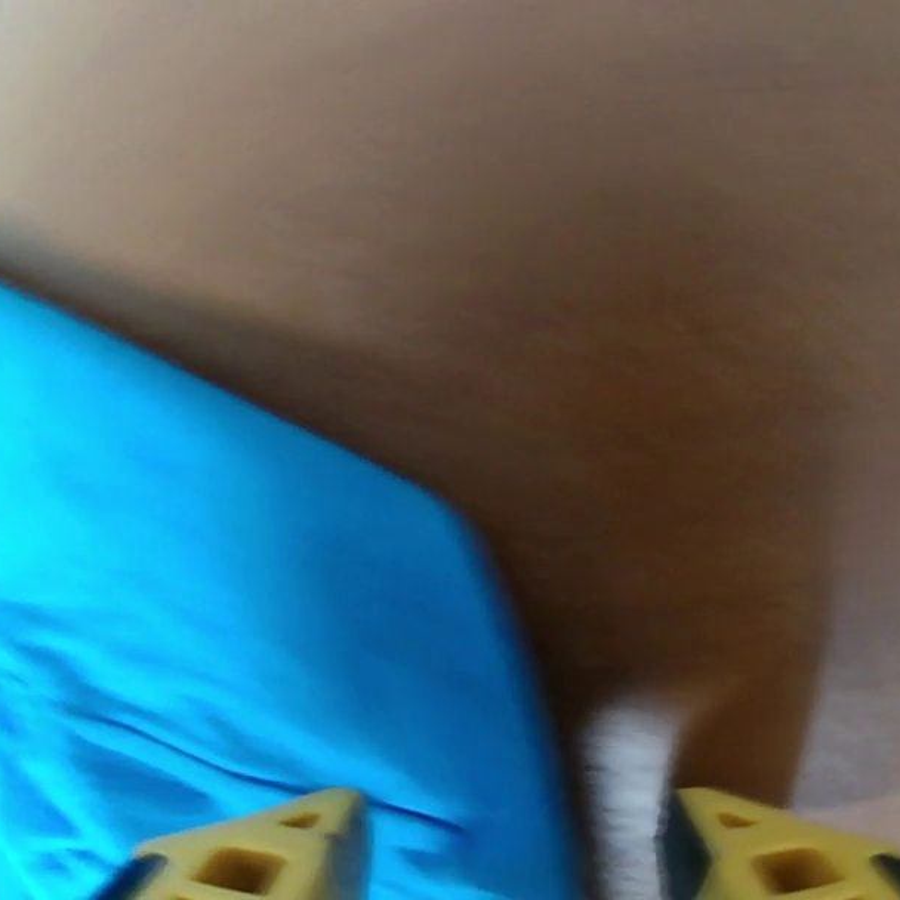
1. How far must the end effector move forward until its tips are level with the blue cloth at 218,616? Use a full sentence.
The gripper's remaining advance to be level with the blue cloth at 218,616 is 1.3 centimeters.
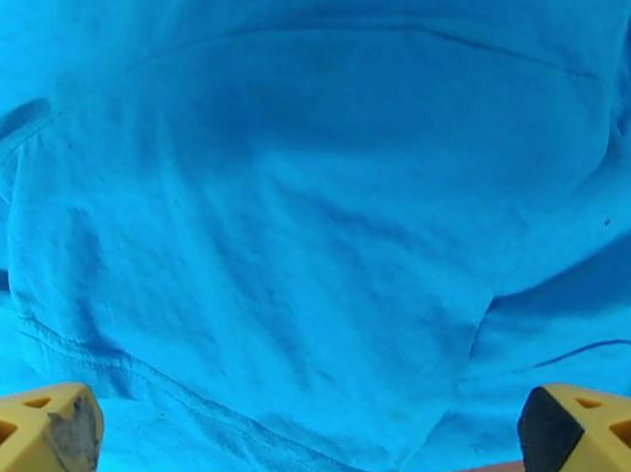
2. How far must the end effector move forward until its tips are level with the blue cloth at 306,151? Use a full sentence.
The gripper's remaining advance to be level with the blue cloth at 306,151 is 7.2 centimeters.
